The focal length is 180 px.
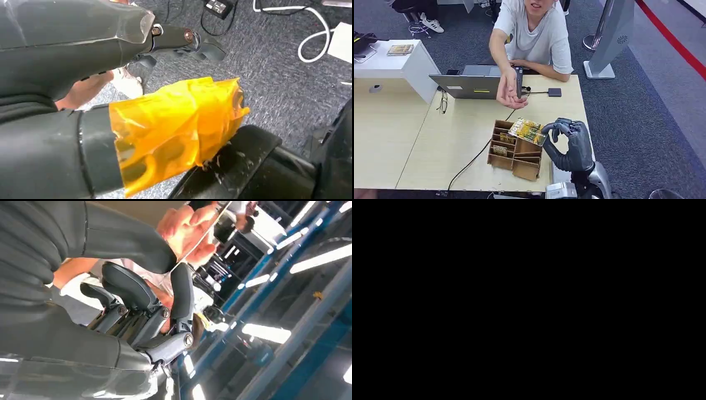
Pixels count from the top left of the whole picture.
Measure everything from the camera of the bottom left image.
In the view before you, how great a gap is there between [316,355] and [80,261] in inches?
93.97

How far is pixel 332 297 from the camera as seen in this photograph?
2167mm

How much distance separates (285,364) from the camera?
2.25 m

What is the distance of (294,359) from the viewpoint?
2243mm

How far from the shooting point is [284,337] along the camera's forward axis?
7.762 feet

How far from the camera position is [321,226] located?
4018 millimetres

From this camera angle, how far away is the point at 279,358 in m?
2.22

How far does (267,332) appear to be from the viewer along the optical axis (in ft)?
8.96

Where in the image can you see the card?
(204, 235)

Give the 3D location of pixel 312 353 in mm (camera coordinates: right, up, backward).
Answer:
(1489, -563, -1939)

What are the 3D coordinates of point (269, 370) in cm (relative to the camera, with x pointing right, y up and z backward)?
(115.9, -84.7, -221.5)

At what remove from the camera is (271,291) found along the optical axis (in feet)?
13.37
